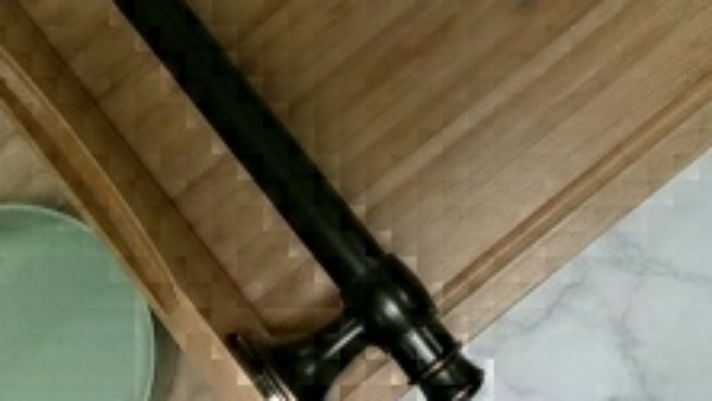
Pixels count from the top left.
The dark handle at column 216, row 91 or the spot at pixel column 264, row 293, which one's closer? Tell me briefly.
The dark handle at column 216, row 91 is in front.
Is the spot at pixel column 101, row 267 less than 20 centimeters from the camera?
no
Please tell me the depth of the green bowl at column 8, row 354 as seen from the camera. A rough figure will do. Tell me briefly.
I'd estimate 42 centimeters.
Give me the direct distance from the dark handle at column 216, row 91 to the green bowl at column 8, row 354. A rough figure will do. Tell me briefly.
The distance is about 15 centimeters.
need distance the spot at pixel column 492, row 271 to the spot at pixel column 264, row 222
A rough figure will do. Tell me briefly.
That's roughly 10 centimeters.
